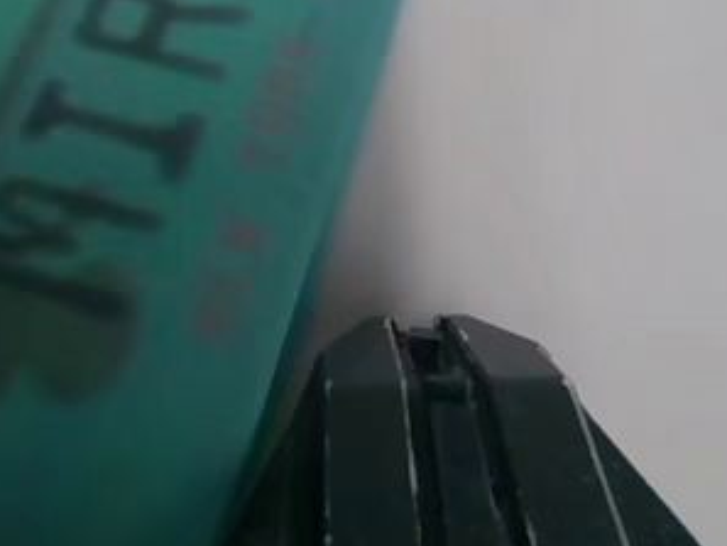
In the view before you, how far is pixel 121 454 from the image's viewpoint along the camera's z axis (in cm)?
7.3

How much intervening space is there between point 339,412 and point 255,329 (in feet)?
0.045

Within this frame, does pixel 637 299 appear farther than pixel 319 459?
Yes

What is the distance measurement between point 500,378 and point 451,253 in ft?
0.104

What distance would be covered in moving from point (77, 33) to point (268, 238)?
27 mm

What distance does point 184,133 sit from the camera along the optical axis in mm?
84

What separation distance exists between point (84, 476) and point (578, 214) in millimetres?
62

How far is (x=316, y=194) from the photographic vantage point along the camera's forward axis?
8.5cm

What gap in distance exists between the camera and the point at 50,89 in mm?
84

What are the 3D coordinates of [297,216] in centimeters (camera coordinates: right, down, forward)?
(-0.6, -0.5, 8.3)

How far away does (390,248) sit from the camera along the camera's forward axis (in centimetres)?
9.9

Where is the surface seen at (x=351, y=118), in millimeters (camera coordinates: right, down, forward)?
(-1, -15, 90)

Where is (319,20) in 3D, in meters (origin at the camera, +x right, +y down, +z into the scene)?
(-0.004, -0.024, 0.091)

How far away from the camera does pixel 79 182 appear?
0.265 feet

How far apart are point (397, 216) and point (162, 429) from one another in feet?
0.123

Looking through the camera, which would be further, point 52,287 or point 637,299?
point 637,299

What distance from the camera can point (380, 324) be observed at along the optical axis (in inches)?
3.06

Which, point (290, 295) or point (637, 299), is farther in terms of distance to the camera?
point (637, 299)

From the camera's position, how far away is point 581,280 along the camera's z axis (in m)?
0.105

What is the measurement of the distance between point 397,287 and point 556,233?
0.021 metres

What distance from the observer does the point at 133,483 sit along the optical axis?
2.85 inches
